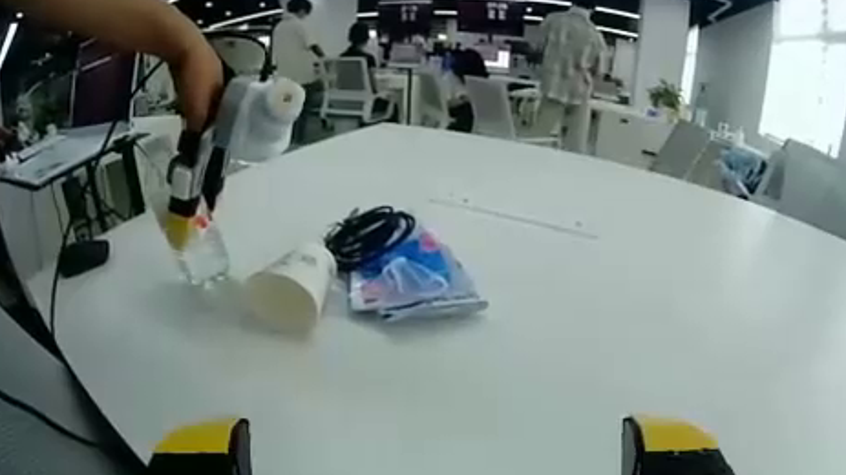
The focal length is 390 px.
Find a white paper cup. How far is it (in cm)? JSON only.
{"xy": [285, 293], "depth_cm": 32.4}
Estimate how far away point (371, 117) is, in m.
3.058
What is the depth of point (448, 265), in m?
0.412
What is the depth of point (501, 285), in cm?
43.6
